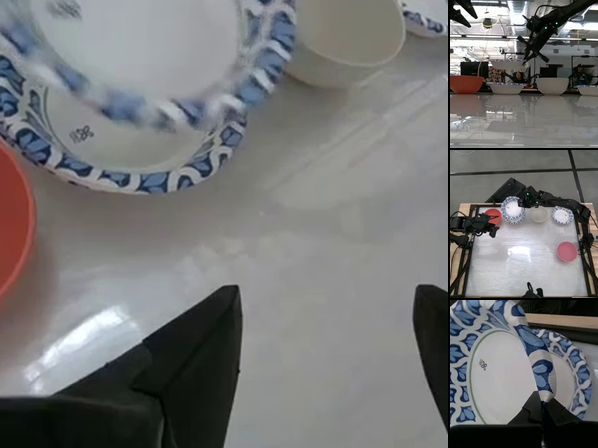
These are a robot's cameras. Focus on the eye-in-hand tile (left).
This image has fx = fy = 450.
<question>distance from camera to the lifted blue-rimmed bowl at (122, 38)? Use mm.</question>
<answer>Approx. 259 mm.</answer>
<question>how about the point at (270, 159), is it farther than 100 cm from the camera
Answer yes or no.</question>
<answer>No.</answer>
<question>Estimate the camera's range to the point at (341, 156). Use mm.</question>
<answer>Approx. 437 mm.</answer>
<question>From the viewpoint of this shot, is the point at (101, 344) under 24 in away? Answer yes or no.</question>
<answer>Yes.</answer>
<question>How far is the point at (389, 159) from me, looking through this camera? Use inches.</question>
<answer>Approx. 17.8 in.</answer>
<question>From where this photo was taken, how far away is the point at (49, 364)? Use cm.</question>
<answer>Approx. 30.6 cm.</answer>
